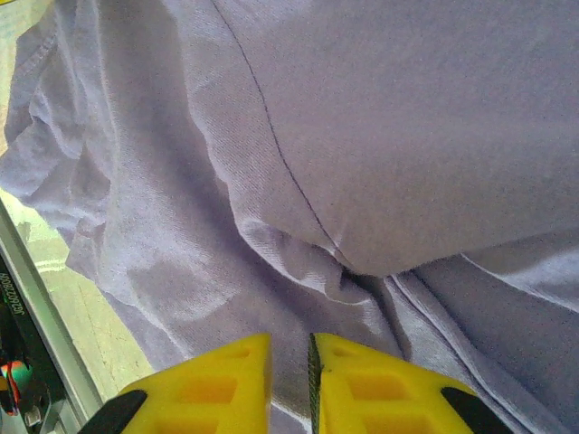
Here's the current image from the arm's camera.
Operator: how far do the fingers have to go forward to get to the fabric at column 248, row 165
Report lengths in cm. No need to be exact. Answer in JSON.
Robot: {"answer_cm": 3}
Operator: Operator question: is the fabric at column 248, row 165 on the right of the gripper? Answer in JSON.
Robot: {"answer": false}
